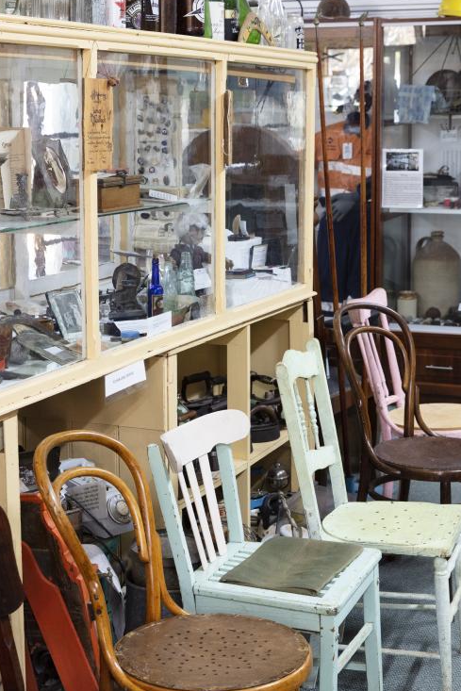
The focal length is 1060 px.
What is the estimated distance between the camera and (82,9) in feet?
8.38

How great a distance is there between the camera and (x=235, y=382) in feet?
11.6

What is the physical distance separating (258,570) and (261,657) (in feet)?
1.42

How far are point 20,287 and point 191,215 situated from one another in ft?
2.58

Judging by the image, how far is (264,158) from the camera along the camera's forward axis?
3.78m

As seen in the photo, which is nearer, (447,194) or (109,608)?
(109,608)

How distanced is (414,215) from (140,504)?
4.25 metres

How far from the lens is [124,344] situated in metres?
2.81

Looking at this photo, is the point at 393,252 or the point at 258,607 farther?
the point at 393,252

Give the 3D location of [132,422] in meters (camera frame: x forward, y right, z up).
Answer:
(2.98, -0.28, -0.22)

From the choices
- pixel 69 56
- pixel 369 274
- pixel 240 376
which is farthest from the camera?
pixel 369 274

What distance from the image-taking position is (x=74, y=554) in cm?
213

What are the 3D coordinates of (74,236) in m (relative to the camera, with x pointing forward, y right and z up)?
(2.59, -0.38, 0.27)

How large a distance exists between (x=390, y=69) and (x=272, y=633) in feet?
14.2

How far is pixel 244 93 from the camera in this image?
3464mm

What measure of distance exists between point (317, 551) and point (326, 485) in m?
1.80

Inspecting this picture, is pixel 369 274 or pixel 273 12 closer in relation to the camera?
pixel 273 12

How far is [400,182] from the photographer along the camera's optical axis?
19.8ft

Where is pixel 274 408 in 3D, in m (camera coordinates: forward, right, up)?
(3.88, 0.16, -0.23)

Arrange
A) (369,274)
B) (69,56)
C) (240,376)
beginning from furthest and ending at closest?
(369,274) → (240,376) → (69,56)

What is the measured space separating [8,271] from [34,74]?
51 cm

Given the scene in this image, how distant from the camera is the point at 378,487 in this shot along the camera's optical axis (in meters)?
4.61

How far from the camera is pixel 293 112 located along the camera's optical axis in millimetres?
3926
